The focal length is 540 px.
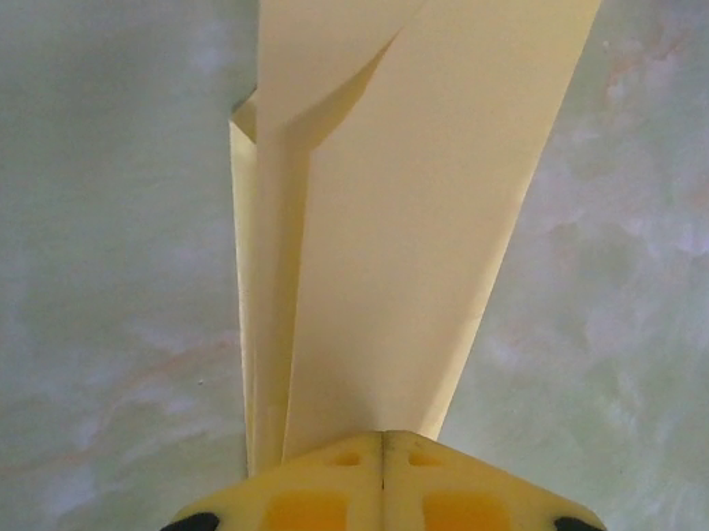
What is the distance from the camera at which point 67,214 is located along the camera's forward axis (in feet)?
0.219

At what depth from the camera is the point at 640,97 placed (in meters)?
0.122

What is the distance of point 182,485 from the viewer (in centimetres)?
7.9

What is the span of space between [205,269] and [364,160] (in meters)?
0.028

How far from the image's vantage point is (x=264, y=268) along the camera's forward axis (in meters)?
0.077

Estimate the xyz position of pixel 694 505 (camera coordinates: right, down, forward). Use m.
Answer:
(0.108, 0.076, 0.164)

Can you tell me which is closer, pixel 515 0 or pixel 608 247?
pixel 515 0

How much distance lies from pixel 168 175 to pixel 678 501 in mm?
172

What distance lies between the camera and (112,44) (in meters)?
0.067

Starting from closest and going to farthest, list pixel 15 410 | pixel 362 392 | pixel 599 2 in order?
pixel 15 410 → pixel 362 392 → pixel 599 2

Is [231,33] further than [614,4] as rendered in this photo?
No

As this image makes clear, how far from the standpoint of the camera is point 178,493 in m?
0.079

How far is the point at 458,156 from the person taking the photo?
8.9cm

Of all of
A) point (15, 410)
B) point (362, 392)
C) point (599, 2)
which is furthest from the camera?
point (599, 2)

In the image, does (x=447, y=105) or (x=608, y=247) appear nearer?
(x=447, y=105)

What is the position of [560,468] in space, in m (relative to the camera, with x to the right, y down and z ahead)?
(0.049, 0.048, 0.125)

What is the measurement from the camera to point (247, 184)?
0.076 meters

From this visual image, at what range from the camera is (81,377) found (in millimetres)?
70

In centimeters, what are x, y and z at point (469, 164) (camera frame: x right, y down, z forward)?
(2.0, -1.7, 9.1)

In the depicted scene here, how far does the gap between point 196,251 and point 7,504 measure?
0.038 m

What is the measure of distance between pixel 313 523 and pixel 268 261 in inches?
1.43

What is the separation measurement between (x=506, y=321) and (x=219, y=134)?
6.7cm
